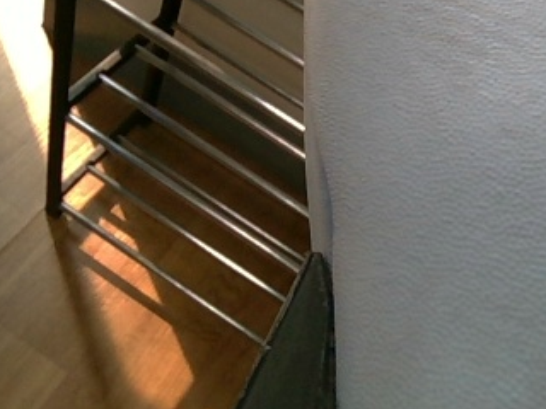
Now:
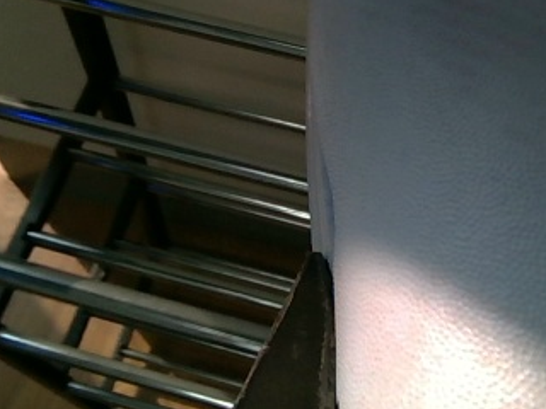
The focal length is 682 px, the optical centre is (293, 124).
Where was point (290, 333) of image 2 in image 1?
on the gripper
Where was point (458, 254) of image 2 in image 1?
moved
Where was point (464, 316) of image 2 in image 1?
moved
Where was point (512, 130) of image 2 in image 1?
moved
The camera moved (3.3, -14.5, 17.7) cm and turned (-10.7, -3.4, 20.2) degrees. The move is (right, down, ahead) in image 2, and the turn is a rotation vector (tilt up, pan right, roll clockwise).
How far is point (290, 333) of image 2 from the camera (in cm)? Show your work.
In image 1: it moves with the camera, so can't triangulate
Depth ≈ 7.4 cm
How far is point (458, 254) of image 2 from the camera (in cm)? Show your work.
In image 1: it moved, so can't triangulate
Depth ≈ 7.0 cm
